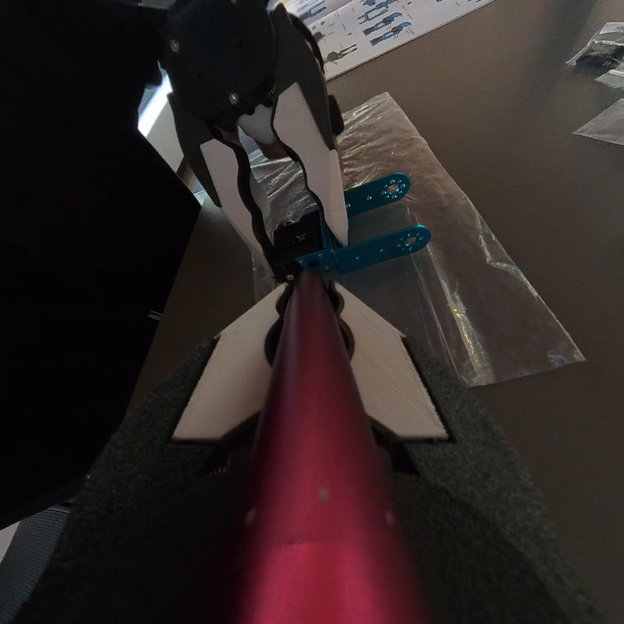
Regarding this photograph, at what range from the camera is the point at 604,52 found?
207mm

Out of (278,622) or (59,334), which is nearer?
(278,622)

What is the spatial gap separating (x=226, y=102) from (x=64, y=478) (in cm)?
34.1

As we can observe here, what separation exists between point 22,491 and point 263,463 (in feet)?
1.010

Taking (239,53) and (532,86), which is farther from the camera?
(532,86)

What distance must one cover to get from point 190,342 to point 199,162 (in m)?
0.136

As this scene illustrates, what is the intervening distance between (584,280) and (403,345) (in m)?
0.133

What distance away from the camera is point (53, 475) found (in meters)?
0.231

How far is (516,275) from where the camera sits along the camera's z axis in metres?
0.157

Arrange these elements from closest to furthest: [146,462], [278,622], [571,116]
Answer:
[278,622]
[146,462]
[571,116]

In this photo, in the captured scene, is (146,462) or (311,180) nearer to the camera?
(146,462)

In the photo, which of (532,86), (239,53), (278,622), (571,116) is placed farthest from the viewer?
(532,86)

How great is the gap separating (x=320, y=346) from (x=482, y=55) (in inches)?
14.43

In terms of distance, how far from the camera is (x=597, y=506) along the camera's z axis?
0.349ft

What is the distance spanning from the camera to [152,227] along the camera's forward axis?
0.281 meters

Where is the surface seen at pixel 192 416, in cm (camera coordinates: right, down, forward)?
(-3.1, 2.7, 6.8)

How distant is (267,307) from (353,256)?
95mm

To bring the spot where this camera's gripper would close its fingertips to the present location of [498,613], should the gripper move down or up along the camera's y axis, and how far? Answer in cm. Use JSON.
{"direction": "down", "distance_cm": 5.8}

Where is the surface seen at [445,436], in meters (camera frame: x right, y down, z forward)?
(0.032, 0.030, 0.063)

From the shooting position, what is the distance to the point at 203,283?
245 millimetres

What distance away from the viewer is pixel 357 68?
1.085 feet

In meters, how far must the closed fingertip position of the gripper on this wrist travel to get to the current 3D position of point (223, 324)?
0.099

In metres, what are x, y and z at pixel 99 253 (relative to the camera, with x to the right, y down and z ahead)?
(-0.192, -0.053, 0.237)

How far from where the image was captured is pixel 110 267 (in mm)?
245

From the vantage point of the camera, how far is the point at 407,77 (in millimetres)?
287

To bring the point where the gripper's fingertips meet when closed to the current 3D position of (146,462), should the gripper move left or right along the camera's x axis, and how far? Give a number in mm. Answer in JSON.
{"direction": "left", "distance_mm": 36}

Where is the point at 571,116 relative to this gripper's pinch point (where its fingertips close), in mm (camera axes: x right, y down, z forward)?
(194, -131, 43)
